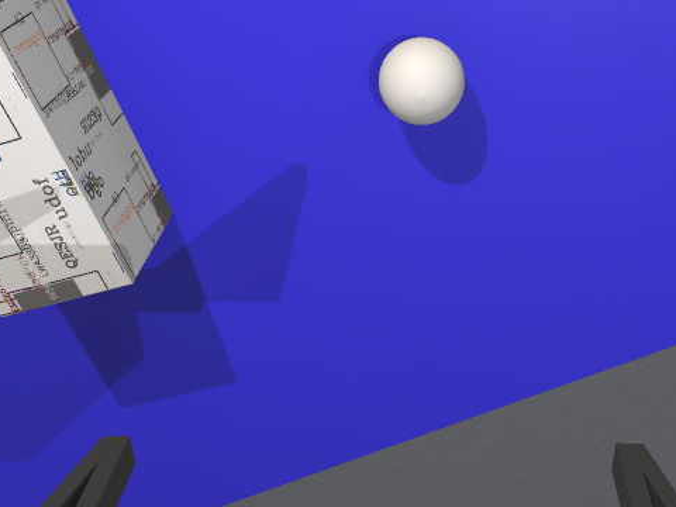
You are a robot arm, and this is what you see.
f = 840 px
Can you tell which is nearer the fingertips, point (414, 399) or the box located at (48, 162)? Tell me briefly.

The box located at (48, 162) is nearest.

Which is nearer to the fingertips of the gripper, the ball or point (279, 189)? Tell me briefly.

The ball — that one's closer.

